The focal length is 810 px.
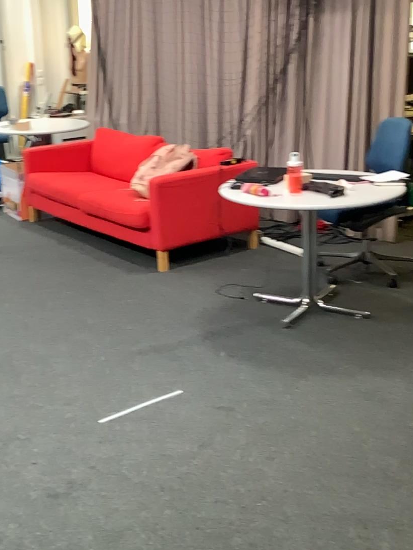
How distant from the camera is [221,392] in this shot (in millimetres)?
3649

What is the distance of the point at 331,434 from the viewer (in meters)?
3.27

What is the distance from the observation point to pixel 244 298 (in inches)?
191

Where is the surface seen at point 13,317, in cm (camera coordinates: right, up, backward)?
(-111, -24, -461)

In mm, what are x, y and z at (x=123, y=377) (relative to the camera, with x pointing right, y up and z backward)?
(-392, -484, -3817)

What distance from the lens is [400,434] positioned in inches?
128

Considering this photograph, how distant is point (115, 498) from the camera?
2.86m

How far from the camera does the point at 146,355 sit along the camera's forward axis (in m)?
4.08

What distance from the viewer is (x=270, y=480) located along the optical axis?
2.96m

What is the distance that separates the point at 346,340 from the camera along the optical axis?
4198 mm

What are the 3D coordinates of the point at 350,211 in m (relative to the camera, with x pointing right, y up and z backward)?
(0.74, 0.33, -4.20)

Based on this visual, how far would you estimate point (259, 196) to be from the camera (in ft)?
14.0
